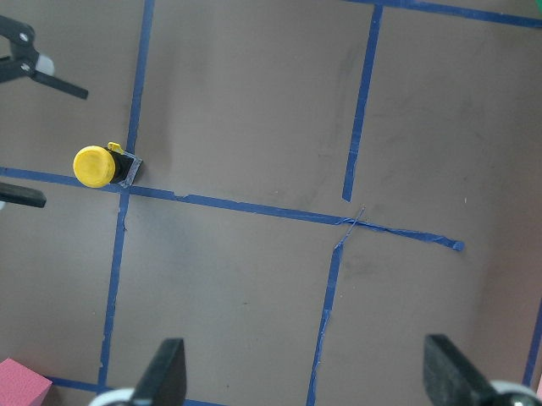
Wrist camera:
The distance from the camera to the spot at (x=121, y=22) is 16.6 inches.
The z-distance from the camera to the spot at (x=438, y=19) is 16.1 inches.
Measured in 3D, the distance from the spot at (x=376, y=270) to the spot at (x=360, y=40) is 9.8 inches.
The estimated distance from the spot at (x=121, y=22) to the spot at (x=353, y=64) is 9.9 inches.
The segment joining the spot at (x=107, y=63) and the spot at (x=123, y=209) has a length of 6.3 inches.
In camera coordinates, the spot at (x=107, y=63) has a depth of 16.7 inches.
